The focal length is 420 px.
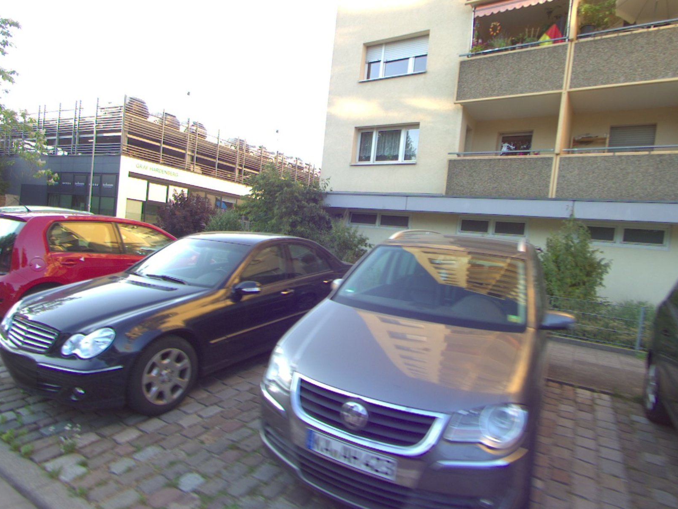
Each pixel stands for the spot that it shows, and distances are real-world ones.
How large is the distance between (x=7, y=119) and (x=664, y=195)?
30939mm

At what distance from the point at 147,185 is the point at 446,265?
3149 centimetres

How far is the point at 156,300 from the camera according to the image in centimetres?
354

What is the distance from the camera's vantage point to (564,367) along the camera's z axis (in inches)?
217

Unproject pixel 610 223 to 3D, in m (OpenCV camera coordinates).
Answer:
(6.76, -0.73, 10.49)

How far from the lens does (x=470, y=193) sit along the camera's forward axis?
39.2 feet

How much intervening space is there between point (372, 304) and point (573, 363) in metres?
3.94

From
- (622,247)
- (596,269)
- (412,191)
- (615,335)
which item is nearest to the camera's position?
(615,335)

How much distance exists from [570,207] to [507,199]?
4.84 ft

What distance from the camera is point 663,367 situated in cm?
369

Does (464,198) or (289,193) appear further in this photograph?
(289,193)

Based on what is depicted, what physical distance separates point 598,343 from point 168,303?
278 inches

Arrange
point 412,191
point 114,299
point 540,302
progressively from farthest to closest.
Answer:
point 412,191 → point 114,299 → point 540,302

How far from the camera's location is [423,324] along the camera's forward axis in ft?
9.41

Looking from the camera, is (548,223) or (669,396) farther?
(548,223)

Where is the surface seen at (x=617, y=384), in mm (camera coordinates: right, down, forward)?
(3336, 1505, 4998)

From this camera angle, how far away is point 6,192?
3175 cm

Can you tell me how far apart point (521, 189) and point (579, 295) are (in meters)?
4.38

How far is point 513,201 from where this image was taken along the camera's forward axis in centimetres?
1100

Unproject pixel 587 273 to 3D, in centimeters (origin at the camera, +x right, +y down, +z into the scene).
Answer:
(530, 40, 894)

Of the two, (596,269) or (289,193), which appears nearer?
(596,269)

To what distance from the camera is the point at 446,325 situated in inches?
114

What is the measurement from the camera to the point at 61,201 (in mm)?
37012
